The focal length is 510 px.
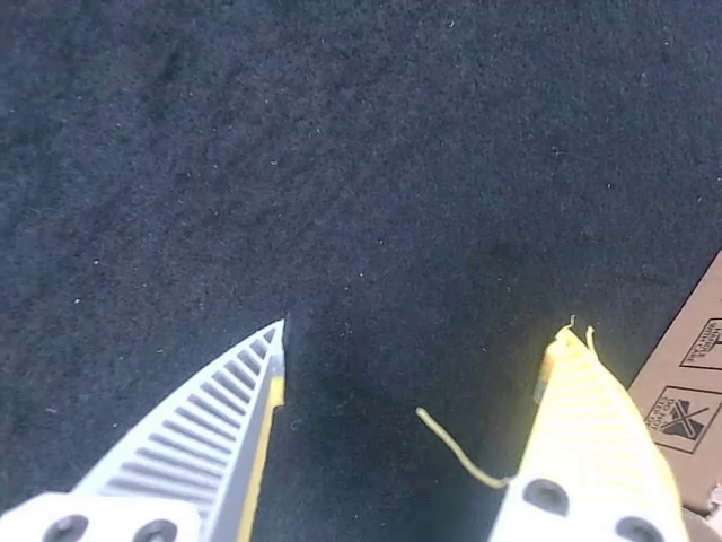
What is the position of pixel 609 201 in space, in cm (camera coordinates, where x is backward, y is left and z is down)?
(-19.1, -9.7, -2.3)

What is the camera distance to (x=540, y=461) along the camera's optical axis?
0.270 feet

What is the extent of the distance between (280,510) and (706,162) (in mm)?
205

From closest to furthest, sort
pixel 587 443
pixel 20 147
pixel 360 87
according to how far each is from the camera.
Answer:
pixel 587 443 → pixel 20 147 → pixel 360 87

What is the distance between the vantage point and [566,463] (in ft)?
0.266

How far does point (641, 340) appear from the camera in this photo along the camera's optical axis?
0.189 metres

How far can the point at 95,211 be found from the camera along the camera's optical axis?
0.491 feet

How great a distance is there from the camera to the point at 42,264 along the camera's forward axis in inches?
5.72

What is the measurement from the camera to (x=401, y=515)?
16.3 centimetres

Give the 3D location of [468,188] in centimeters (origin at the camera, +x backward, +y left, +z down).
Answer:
(-17.8, -4.2, -2.6)

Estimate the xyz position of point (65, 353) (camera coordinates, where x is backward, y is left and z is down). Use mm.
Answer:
(-145, 79, 25)

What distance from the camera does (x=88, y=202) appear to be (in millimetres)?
149

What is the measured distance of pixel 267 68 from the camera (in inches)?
6.48

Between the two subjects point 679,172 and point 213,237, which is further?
point 679,172

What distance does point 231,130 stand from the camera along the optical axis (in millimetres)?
160

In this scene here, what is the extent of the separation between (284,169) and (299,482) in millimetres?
97

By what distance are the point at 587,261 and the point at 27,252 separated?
0.181 meters

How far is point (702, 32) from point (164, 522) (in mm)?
257

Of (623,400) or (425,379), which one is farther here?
(425,379)

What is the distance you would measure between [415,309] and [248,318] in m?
0.054

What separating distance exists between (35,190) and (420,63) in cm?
12.7

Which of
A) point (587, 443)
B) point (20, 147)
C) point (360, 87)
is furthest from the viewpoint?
point (360, 87)

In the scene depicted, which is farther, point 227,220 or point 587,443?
point 227,220
